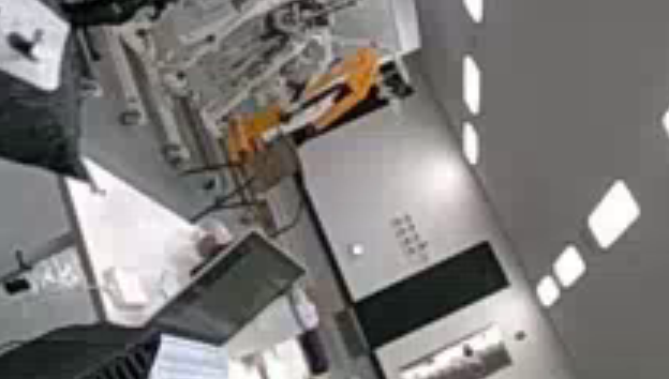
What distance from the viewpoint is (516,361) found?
26.305ft

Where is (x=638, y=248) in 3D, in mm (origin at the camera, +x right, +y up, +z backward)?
(2193, -433, -4865)

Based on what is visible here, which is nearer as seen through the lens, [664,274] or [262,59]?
[664,274]

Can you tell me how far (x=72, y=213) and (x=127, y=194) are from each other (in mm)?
248

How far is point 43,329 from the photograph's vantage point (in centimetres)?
240.1

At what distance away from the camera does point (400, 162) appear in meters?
7.947

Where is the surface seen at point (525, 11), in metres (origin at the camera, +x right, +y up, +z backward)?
(1.393, 1.298, -4.899)

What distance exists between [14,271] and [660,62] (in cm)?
317.1

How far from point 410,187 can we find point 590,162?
3.056 metres

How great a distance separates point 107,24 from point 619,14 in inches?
102.48

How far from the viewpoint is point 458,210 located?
312.29 inches

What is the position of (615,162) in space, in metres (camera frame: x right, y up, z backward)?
(1.909, 0.183, -4.559)

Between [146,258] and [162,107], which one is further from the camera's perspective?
[162,107]

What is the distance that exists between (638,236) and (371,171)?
3655mm

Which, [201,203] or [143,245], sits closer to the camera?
[143,245]

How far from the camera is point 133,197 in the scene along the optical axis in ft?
4.540

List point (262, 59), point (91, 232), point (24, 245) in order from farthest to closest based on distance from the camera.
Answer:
point (262, 59) > point (24, 245) > point (91, 232)

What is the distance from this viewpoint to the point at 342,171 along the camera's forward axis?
7.949 meters

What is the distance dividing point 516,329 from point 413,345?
1208 mm

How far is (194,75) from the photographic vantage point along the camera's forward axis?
556.3 centimetres

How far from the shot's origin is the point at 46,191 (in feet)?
9.330

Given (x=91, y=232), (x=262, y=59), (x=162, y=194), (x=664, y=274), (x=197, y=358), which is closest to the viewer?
(x=91, y=232)

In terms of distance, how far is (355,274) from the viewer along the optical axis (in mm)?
7923
